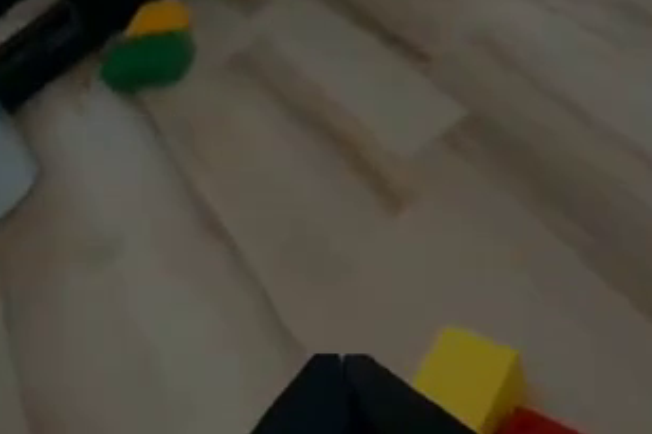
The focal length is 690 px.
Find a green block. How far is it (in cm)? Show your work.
Position in the image: (149, 60)
Edge pixels: (99, 71), (193, 54)
Apparent span = √((193 − 99)² + (71 − 54)²) = 96 px
True span ≈ 7.0 cm
Distance = focal length × true span / apparent span = 690 × 7.0 / 96 = 50.3 cm
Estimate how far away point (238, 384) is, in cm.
30.9
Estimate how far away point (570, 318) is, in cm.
26.2
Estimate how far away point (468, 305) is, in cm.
28.3
